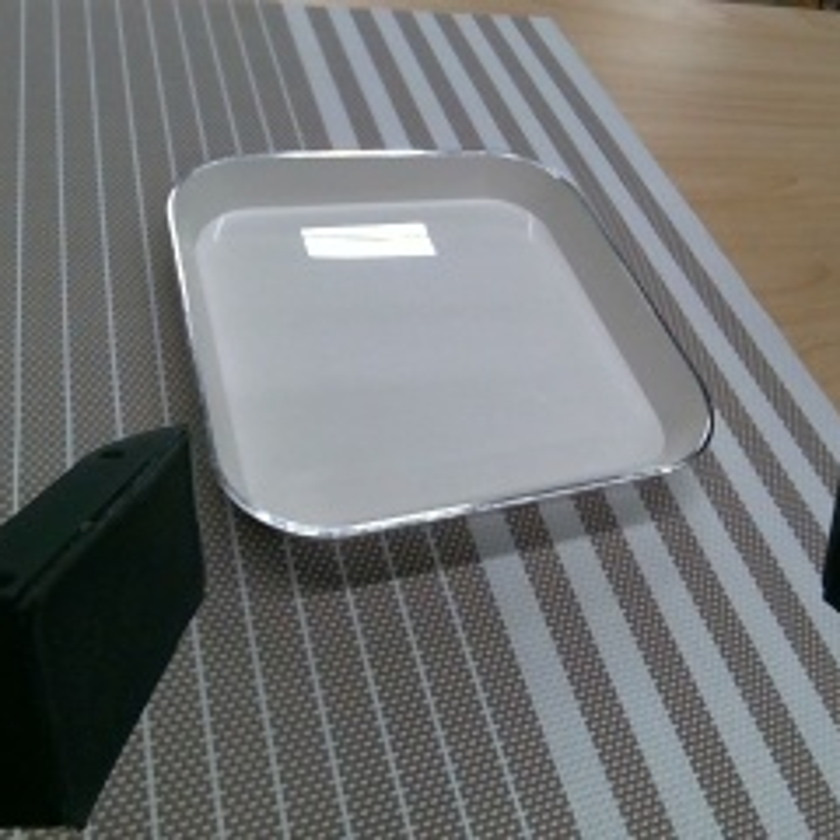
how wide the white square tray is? I'd put it at 6.0 inches.
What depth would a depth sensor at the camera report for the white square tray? Somewhere near 9.9 inches.
